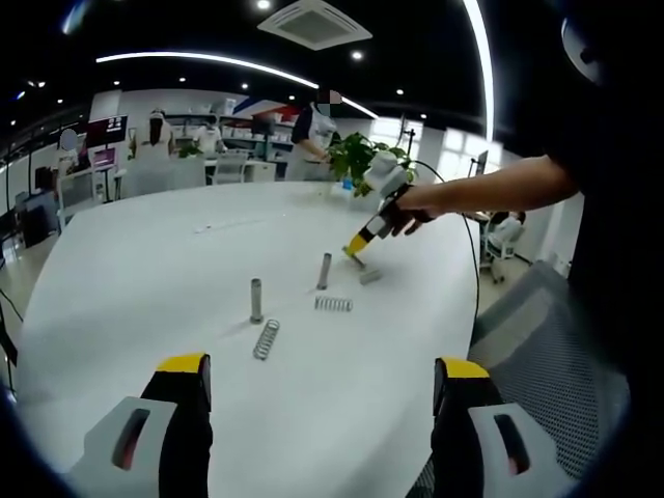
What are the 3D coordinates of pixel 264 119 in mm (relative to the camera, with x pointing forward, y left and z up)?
(3262, 1138, 2462)

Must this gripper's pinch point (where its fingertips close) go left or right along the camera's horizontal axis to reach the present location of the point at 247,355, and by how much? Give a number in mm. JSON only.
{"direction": "left", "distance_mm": 87}

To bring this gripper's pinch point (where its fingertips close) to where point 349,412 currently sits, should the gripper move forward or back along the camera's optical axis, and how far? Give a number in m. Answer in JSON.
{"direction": "forward", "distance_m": 0.047}

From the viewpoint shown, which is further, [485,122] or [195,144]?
[485,122]

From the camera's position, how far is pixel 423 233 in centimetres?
75.2

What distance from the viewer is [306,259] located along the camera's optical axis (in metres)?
0.422

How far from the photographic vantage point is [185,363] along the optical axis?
3.04 inches

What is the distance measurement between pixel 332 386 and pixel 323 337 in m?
0.068

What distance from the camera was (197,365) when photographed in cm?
7.8

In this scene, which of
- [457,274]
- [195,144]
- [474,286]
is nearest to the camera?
[474,286]

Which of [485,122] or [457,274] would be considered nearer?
[457,274]

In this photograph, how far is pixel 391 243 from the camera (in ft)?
1.947

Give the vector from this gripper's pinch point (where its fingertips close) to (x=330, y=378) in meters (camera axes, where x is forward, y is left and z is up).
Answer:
(0.081, 0.001, -0.063)

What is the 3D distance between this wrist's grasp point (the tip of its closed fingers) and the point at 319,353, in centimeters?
11.9

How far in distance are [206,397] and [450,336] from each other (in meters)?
0.312

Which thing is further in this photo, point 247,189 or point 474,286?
point 247,189

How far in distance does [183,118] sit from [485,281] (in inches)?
254.22

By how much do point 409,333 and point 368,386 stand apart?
111mm

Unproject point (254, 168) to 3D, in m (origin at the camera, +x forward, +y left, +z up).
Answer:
(2.807, 1.030, 1.252)

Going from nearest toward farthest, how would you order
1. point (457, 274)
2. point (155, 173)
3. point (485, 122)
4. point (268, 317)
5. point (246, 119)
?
point (268, 317), point (457, 274), point (155, 173), point (485, 122), point (246, 119)

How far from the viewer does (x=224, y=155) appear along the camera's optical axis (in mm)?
2499

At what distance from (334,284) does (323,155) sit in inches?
50.13

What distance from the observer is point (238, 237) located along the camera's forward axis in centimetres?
46.3

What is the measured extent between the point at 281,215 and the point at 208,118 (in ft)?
16.607

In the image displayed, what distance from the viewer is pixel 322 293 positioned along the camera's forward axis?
0.331 m

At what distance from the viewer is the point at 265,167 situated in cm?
296.6

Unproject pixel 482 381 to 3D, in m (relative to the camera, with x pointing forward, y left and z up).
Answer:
(0.068, -0.070, -0.056)
